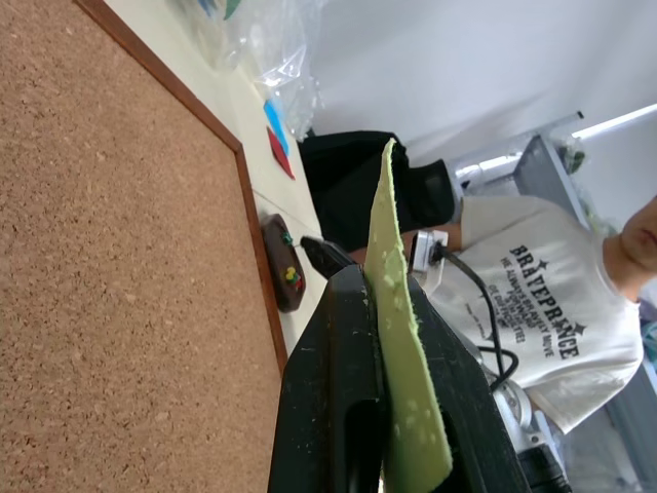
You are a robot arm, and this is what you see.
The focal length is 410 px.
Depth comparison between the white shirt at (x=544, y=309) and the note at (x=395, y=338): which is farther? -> the white shirt
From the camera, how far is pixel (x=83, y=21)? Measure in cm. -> 19.5 cm
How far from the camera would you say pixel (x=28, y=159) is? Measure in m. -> 0.140 m
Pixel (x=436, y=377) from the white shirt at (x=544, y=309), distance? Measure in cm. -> 92.9 cm
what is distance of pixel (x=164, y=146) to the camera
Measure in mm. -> 236 mm
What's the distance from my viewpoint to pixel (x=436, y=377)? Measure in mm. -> 62 mm
